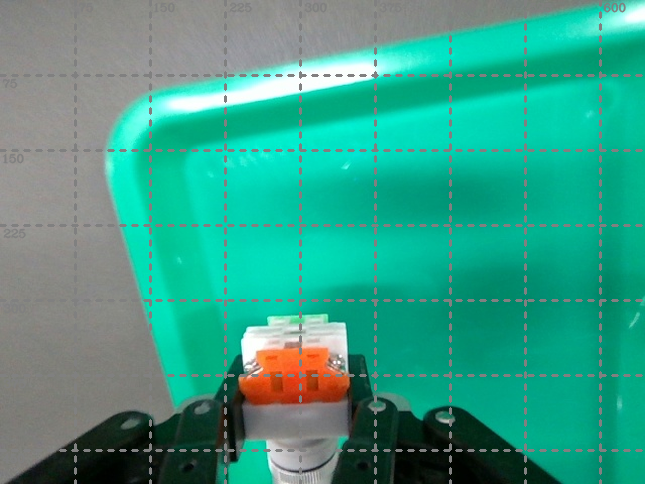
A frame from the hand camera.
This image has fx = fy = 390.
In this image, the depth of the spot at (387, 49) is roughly 15.1 centimetres.
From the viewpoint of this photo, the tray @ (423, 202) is 19.6 centimetres away.
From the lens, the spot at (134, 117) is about 17.0 centimetres away.
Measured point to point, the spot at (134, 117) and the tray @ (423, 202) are 14.0 centimetres apart.
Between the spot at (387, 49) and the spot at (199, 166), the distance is 10.9 centimetres.
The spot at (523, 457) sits 9.3 centimetres from the camera.
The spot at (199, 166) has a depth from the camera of 20.1 centimetres.
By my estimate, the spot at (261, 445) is 24.3 centimetres from the camera.
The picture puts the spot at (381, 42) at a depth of 18.1 centimetres.
